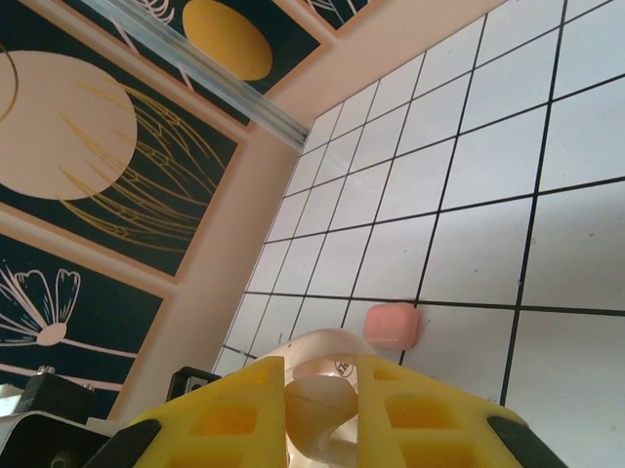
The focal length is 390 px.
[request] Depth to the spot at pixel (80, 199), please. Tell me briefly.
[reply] Depth: 64.7 cm.
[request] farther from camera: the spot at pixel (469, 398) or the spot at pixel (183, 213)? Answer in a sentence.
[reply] The more distant is the spot at pixel (183, 213).
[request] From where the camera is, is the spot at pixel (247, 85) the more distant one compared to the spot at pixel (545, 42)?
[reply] Yes.
